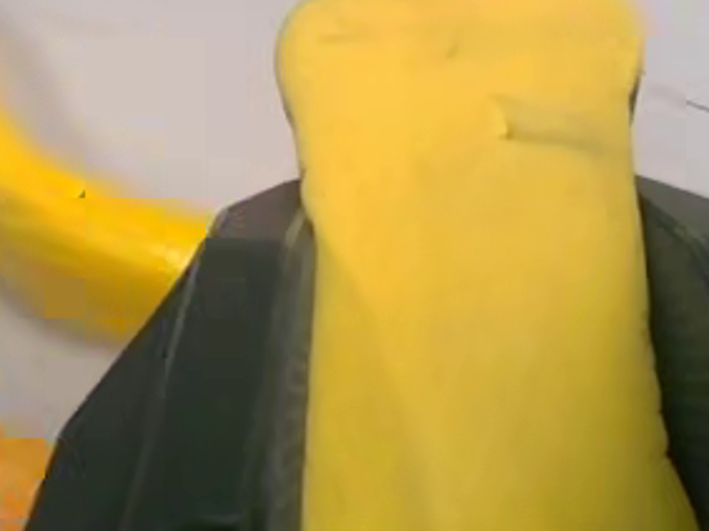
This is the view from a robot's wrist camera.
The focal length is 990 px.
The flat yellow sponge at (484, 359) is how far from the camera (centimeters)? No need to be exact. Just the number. 8
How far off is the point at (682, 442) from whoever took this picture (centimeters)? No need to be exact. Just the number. 7
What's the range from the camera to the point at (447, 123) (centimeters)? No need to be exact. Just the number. 9
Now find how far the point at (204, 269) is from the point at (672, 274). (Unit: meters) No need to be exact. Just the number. 0.04
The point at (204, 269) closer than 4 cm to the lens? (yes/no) no
